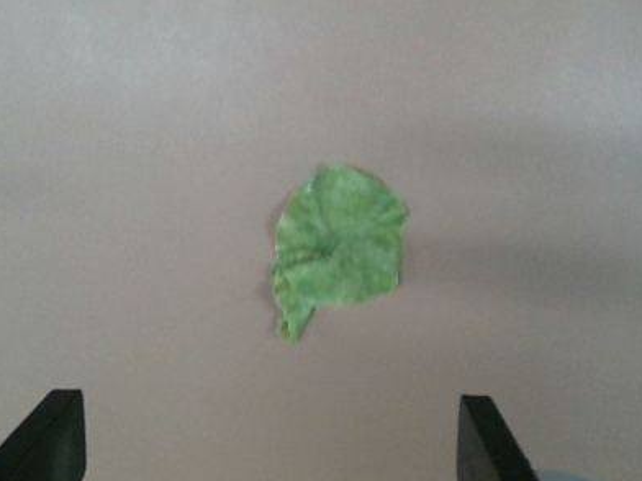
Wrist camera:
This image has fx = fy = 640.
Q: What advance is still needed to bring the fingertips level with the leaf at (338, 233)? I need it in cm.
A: 33.6 centimetres along the approach axis.
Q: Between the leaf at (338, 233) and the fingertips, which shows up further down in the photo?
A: The fingertips are further down in the photo.
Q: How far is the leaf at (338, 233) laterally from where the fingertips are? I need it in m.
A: I'd say 0.029 metres right.
